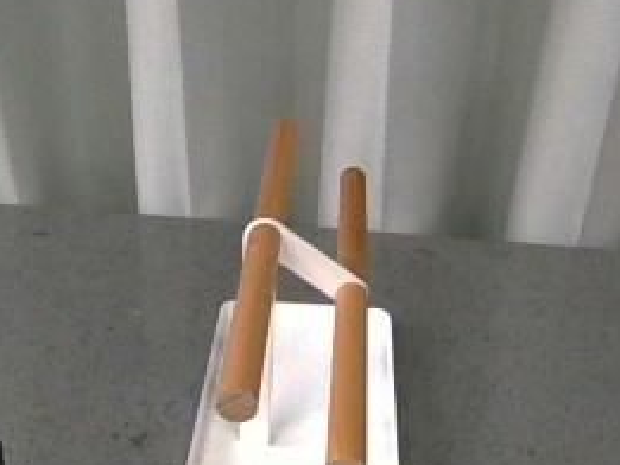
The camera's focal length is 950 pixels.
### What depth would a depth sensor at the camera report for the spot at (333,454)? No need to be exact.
About 35 cm.

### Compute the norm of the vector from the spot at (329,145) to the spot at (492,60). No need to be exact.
About 13 cm.

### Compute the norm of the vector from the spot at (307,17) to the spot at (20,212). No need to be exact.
About 27 cm.

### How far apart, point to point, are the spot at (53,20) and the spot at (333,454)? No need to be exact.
About 46 cm.

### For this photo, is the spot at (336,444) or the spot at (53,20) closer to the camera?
The spot at (336,444).

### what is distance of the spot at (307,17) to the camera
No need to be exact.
About 66 cm.

